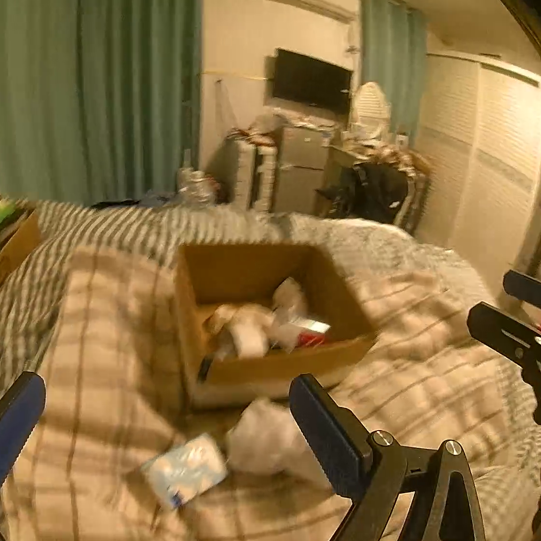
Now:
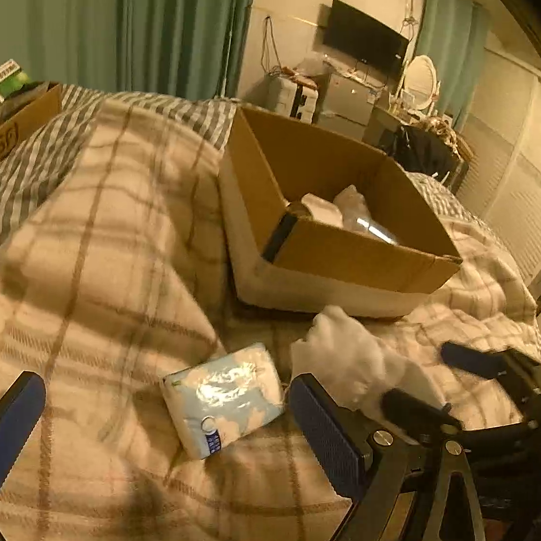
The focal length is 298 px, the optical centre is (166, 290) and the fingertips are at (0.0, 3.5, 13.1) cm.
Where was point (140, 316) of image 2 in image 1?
[121, 428]
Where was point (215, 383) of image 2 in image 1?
[174, 463]
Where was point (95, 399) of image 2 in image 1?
[100, 481]
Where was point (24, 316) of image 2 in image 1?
[48, 436]
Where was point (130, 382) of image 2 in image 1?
[121, 468]
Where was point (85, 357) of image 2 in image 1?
[90, 457]
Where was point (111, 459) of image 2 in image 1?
[114, 515]
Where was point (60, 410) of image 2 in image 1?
[79, 490]
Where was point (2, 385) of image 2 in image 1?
[42, 481]
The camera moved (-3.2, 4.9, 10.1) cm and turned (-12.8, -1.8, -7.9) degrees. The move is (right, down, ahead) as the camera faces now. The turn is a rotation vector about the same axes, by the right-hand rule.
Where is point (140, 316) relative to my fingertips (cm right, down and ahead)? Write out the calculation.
Match in image 1: (121, 428)
Lens distortion: too large to triangulate
Depth ≈ 17.6 cm
Right of the camera = (x − centre x) × depth ÷ focal length = (140 − 166) × 17.6 ÷ 298 = -1.5 cm
Down from the camera = (y − centre y) × depth ÷ focal length = (316 − 290) × 17.6 ÷ 298 = 1.5 cm
Offset = (right, down, depth) − fingertips = (-1.5, 1.5, 17.6) − (0.0, 3.5, 13.1) = (-1.5, -2.0, 4.5) cm
Would closing now pinch that exact spot? no
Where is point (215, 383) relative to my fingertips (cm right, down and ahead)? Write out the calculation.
Match in image 1: (174, 463)
Lens distortion: too large to triangulate
Depth ≈ 16.2 cm
Right of the camera ≈ 2.8 cm
Down from the camera ≈ 5.3 cm
Offset = (right, down, depth) − fingertips = (2.8, 5.3, 16.2) − (0.0, 3.5, 13.1) = (2.8, 1.8, 3.1) cm
Would closing now pinch that exact spot? no
